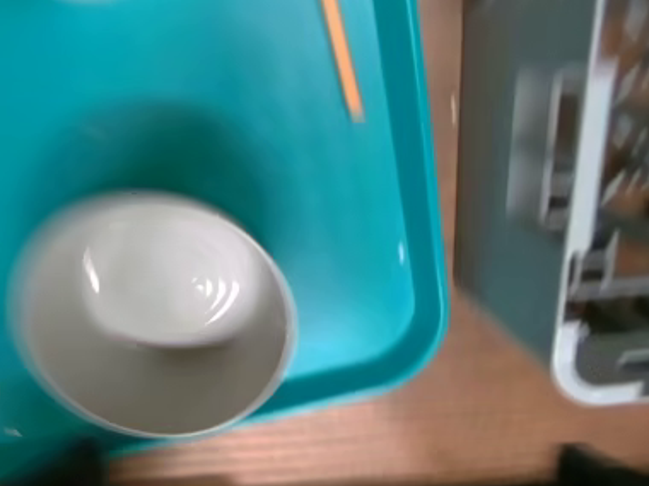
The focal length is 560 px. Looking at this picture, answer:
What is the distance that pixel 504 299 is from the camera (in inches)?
10.12

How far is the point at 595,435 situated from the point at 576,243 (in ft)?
0.728

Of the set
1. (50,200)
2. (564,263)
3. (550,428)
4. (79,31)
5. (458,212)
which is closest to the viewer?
(564,263)

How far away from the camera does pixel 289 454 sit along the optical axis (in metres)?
0.331

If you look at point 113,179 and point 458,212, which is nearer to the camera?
point 113,179

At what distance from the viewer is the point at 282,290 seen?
27.0cm

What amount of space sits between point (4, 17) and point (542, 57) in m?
0.218

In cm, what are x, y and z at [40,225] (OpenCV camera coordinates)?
(-13.6, -0.8, 26.7)

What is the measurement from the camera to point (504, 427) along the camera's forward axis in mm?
344

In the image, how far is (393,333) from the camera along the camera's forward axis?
31.0 centimetres

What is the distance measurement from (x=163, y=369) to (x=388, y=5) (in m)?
0.205

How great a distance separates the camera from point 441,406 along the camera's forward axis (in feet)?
1.092

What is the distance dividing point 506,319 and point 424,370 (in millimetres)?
81

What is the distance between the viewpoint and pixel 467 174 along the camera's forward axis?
0.911ft

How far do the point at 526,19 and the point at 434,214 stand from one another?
98mm

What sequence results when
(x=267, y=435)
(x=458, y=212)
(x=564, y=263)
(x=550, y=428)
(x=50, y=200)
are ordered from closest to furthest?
(x=564, y=263), (x=50, y=200), (x=458, y=212), (x=267, y=435), (x=550, y=428)

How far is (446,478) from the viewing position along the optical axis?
0.352m

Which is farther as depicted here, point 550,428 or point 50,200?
point 550,428

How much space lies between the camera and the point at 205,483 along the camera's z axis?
331 mm

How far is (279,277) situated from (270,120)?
0.075m

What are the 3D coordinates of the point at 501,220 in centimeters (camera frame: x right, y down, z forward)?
(7.9, -1.0, 24.9)

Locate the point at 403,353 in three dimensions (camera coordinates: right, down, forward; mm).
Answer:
(44, 62, 306)

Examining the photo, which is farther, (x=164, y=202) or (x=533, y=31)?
(x=164, y=202)
